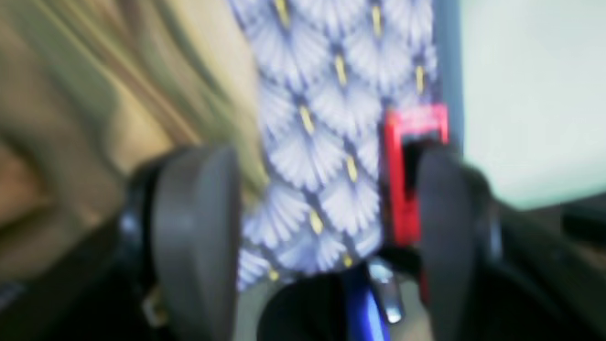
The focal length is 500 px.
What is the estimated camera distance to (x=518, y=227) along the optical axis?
8.2 centimetres

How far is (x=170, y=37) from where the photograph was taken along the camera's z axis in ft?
0.559

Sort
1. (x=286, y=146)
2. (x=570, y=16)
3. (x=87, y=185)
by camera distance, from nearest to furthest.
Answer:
(x=87, y=185)
(x=286, y=146)
(x=570, y=16)

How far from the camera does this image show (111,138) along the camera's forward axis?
15.9 cm

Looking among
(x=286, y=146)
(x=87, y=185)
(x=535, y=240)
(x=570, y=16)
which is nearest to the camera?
(x=535, y=240)

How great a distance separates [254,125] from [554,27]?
15.7cm

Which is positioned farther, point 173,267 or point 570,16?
point 570,16

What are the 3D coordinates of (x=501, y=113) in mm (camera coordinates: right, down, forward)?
(94, -27, 236)

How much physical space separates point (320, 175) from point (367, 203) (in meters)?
0.025

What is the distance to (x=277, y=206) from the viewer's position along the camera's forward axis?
196 millimetres

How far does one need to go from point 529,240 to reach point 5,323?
7.8 cm

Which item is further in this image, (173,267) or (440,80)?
(440,80)

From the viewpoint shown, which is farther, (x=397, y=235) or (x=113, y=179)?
(x=397, y=235)

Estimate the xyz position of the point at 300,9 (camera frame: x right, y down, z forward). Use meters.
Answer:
(0.000, -0.058, 0.189)

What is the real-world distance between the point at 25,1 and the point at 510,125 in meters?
0.201

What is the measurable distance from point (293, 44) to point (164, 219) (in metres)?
0.123

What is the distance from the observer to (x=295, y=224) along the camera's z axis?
0.199 meters

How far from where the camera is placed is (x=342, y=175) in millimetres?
207

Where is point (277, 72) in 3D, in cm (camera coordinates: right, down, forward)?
(-0.9, -3.5, 19.1)

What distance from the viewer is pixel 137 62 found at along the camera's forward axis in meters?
0.169

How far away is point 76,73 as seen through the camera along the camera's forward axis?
158 mm

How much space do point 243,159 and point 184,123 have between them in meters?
0.025

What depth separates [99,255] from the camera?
0.268 feet
